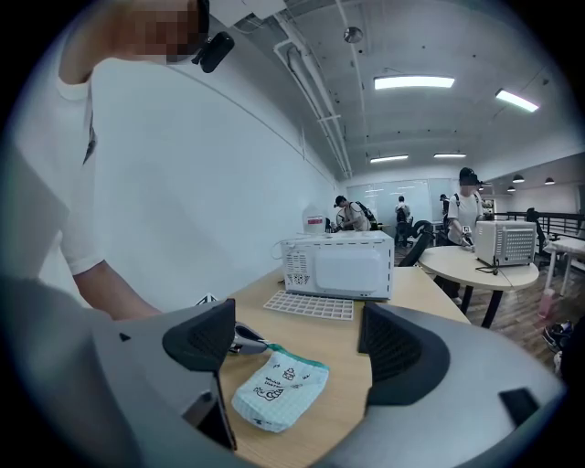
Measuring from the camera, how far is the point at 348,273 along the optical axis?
1.577 feet

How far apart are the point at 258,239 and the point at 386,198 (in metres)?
5.27

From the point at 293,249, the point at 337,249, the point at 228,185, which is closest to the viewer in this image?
the point at 337,249

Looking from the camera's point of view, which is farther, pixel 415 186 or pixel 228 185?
pixel 415 186

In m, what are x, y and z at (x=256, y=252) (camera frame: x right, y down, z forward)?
(-0.302, 0.140, 1.070)

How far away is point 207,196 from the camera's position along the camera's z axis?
0.71 metres

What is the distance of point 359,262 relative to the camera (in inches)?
18.20

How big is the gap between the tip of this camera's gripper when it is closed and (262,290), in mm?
684

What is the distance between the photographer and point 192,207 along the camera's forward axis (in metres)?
0.63

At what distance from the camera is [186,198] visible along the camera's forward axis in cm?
60.2

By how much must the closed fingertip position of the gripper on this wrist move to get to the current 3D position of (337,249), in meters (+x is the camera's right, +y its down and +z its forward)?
(0.171, 0.003, 0.403)

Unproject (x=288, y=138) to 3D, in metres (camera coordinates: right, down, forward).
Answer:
(-0.083, -1.330, 1.673)

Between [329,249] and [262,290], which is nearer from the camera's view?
[329,249]

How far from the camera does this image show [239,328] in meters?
0.31

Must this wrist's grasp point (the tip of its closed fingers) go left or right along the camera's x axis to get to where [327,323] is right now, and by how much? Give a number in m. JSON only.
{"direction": "right", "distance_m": 0.120}

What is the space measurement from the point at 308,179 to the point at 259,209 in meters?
1.42

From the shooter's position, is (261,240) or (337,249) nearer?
(337,249)

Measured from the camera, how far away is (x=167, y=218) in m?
0.52

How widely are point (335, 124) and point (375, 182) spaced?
353.4cm

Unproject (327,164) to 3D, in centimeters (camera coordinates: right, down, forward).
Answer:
(98.9, -211.9, 379.1)

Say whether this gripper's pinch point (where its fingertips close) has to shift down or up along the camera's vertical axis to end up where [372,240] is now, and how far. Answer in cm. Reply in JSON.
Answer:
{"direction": "up", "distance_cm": 3.3}

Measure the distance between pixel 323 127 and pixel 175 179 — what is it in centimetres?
254.1

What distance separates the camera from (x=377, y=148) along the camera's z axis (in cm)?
411.9

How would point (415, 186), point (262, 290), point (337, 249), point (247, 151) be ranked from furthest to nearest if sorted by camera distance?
point (415, 186), point (247, 151), point (262, 290), point (337, 249)

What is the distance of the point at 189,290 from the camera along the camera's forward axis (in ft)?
1.93

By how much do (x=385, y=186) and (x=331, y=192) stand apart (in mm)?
2493

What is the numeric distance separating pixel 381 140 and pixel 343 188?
2.30 m
